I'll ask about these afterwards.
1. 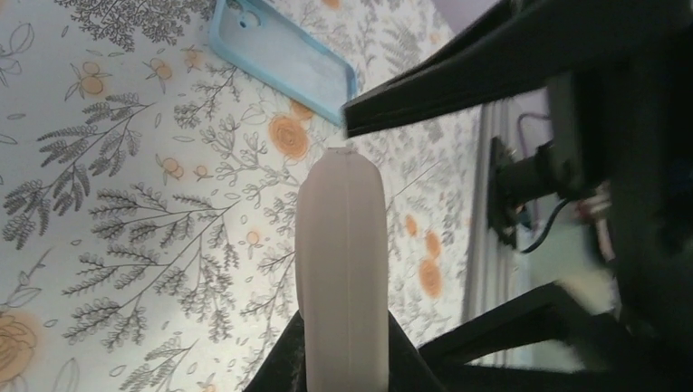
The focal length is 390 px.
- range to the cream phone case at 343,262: 0.055 metres
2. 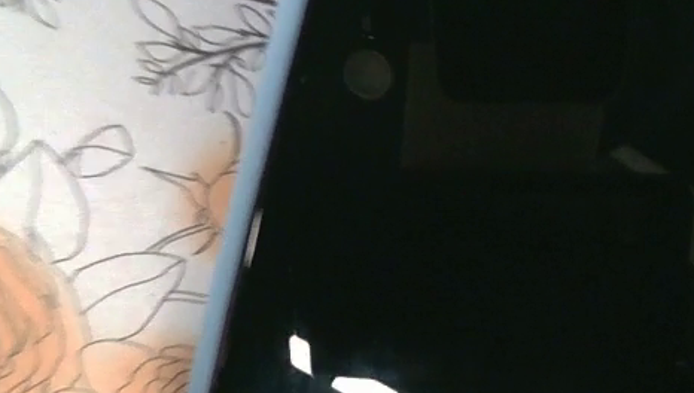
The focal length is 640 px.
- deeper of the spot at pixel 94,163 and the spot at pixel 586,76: the spot at pixel 94,163
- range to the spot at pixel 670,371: 0.080 metres
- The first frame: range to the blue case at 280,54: 0.336 metres
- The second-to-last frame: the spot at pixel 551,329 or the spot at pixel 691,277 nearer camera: the spot at pixel 691,277
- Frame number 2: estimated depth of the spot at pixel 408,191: 0.083 metres
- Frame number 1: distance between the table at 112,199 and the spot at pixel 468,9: 0.713 metres
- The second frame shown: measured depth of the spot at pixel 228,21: 0.086 metres
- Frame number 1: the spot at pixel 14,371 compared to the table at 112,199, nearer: the spot at pixel 14,371
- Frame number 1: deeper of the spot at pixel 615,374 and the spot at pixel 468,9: the spot at pixel 468,9
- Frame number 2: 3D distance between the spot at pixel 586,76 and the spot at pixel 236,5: 0.044 metres
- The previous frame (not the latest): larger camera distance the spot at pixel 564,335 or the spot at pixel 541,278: the spot at pixel 541,278
